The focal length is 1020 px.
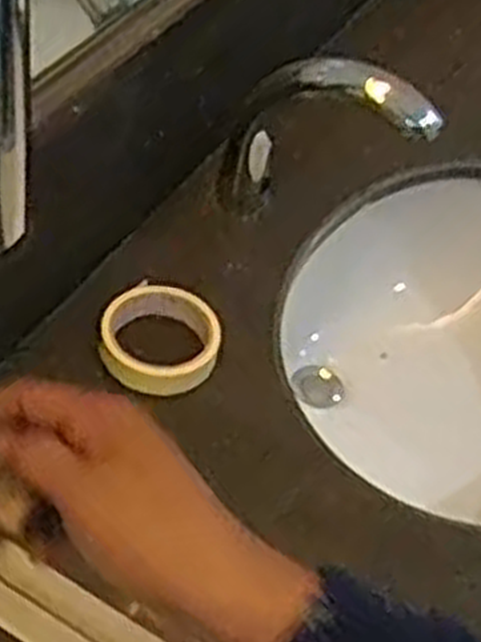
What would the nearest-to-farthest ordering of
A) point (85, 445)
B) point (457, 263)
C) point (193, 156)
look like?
point (85, 445) → point (193, 156) → point (457, 263)

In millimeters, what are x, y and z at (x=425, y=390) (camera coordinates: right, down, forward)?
(186, 71, 1049)

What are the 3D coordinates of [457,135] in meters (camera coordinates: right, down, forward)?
(0.358, -0.308, 1.735)

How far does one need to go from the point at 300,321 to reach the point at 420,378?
137 mm

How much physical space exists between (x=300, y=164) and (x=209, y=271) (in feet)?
0.436

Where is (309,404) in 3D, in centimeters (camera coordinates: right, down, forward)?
(7.2, 8.7, 107.7)

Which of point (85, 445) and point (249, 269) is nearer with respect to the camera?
point (85, 445)

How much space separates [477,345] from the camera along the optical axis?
104.1 cm

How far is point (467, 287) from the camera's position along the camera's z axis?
117.1 centimetres

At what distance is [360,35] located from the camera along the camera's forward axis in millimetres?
1693

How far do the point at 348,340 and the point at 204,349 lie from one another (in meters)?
0.329

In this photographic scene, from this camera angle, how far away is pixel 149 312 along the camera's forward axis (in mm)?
818

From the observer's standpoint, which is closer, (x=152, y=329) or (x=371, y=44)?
(x=152, y=329)

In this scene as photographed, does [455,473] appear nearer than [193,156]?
No

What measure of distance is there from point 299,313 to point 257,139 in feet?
0.803

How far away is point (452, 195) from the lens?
1.121 metres

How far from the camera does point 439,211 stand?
1142 millimetres

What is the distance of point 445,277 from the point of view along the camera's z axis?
3.879 ft

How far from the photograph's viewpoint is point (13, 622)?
643 mm

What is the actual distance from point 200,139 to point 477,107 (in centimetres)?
89.2

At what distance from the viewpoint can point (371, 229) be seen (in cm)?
119.6

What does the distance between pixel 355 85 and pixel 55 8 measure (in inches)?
10.54

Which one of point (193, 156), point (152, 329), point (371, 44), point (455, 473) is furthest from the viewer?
point (371, 44)
